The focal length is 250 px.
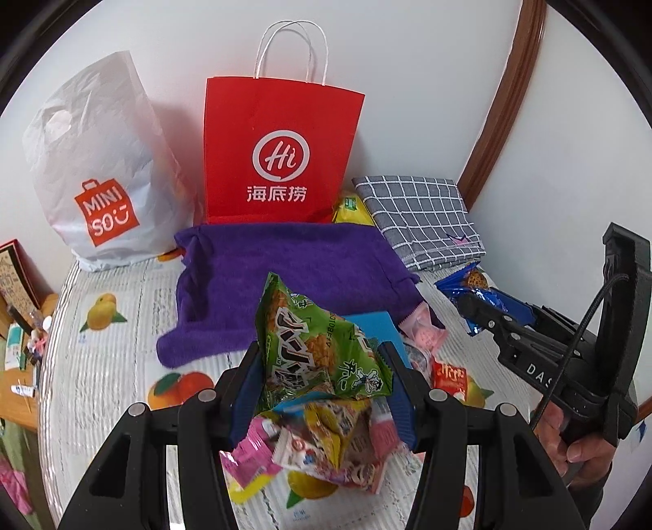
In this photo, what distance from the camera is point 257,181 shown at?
352 mm

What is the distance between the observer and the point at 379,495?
187 millimetres

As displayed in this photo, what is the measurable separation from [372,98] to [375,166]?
16.7 cm

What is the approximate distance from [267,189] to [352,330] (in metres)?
0.326

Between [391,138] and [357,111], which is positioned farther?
[391,138]

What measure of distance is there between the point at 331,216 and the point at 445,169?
405 millimetres

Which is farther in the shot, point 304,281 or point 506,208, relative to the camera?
point 506,208

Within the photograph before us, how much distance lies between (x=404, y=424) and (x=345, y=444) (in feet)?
0.428

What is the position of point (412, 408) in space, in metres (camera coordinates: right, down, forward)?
(0.028, 0.039, 0.067)

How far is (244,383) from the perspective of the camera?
79mm

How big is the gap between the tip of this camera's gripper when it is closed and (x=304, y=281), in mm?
251

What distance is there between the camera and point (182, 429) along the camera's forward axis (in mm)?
53

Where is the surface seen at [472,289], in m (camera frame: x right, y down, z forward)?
(0.126, 0.005, 0.182)

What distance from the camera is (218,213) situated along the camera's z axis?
374 millimetres

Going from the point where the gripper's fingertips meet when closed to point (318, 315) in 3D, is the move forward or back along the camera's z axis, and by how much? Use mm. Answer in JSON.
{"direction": "back", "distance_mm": 25}

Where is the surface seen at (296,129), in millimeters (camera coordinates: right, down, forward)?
(-35, -217, 305)

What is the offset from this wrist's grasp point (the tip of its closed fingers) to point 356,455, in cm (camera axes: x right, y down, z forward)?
(3.4, 13.2, 6.9)

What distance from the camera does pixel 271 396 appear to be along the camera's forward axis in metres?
0.105

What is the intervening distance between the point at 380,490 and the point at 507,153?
807mm

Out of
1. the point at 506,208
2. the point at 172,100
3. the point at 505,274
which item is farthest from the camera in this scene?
the point at 505,274

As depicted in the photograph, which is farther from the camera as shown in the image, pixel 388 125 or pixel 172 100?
pixel 388 125

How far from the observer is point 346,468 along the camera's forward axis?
0.601ft

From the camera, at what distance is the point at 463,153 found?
0.562 meters

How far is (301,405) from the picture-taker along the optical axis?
0.711 feet

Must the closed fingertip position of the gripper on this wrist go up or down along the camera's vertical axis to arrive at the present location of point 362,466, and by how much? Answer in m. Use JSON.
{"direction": "down", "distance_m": 0.140}

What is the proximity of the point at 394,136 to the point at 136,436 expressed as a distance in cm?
60.7

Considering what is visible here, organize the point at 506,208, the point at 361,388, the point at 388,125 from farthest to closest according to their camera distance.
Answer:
the point at 506,208
the point at 388,125
the point at 361,388
